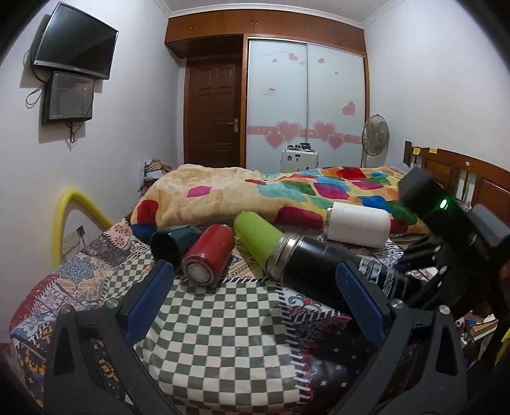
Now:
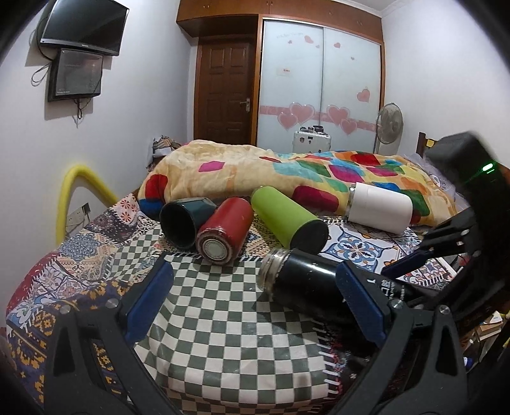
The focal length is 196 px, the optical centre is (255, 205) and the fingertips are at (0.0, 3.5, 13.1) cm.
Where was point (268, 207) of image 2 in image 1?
[249, 232]
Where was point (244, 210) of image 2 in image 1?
[224, 236]
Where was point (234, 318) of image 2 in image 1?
[215, 332]
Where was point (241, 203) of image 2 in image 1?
[222, 230]
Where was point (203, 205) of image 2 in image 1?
[188, 233]
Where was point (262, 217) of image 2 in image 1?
[244, 241]
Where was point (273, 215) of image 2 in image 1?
[254, 239]
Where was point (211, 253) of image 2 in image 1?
[195, 276]
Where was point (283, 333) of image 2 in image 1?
[258, 345]
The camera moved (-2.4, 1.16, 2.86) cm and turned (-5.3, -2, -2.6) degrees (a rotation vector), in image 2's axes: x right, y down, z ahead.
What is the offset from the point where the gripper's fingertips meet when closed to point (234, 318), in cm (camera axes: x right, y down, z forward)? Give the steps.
Same point in image 1: (215, 332)
Lens distortion: too large to triangulate
Estimated depth ≈ 17.7 cm
Right of the camera ≈ -2.2 cm
Down from the camera ≈ 11.6 cm
From the fingertips = (right, down, depth) − fingertips = (-2.2, 11.6, 17.7) − (0.0, 3.5, 13.1) = (-2.2, 8.1, 4.6) cm
Between the fingers? no
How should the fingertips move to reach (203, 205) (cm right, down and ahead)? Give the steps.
Same point in image 1: (188, 233)
Lens distortion: small
With the camera's turn undone = (188, 233) rotated by (5.3, 2, 2.6) degrees = (195, 212)
Disparity in x = 195 − 203 = -8 px, too small to triangulate
Estimated depth ≈ 29.5 cm
Right of the camera = (x − centre x) × depth / focal length = (203 − 255) × 29.5 / 196 = -7.8 cm
Down from the camera = (y − centre y) × depth / focal length = (205 − 205) × 29.5 / 196 = 0.0 cm
From the fingertips = (right, down, depth) − fingertips = (-7.8, 0.0, 29.5) − (0.0, 3.5, 13.1) = (-7.8, -3.5, 16.4) cm
Between the fingers? no
